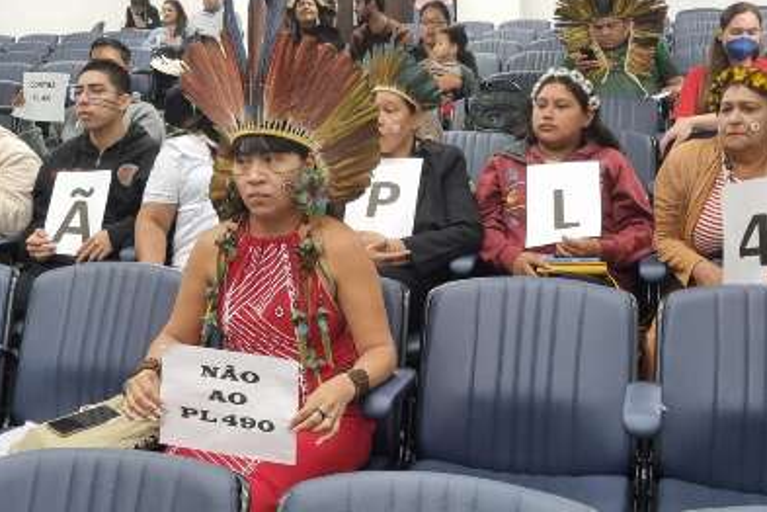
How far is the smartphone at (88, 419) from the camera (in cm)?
250.6
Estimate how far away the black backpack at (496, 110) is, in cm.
484.4
